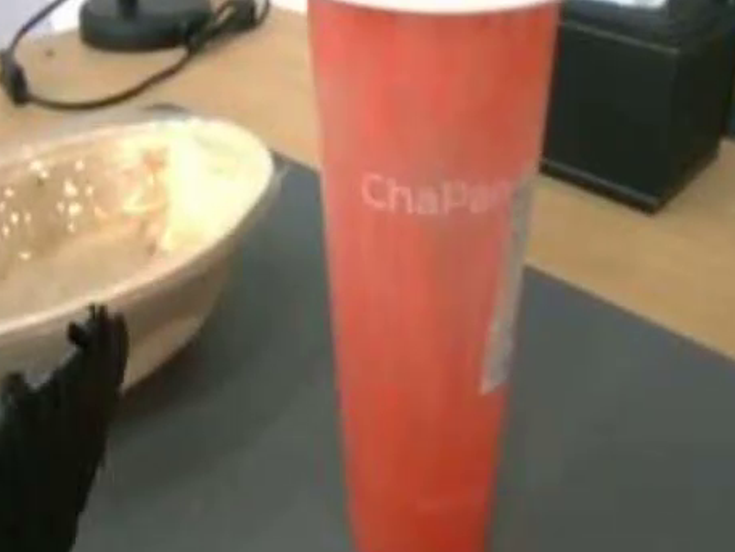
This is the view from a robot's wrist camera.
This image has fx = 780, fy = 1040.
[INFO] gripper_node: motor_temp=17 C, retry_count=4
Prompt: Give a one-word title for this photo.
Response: Tabletop

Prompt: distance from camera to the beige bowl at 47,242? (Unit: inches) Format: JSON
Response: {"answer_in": 17.3}

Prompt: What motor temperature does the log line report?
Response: The log line reports a motor temperature of 17 C.

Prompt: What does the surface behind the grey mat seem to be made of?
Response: It looks like light-coloured wood or a wood-effect laminate.

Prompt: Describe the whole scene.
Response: A tall red cup with white lettering stands on a dark grey mat, with a beige bowl to its left. Behind them is a light wooden surface with a black cable, a round black base and a black boxy object. Part of a dark gripper shows at the lower left.

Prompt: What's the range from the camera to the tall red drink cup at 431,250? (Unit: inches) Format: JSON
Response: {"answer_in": 9.4}

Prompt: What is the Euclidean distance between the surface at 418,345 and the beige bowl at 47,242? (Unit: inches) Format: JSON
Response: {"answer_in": 10.7}

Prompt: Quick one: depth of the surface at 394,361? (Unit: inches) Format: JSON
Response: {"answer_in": 10.0}

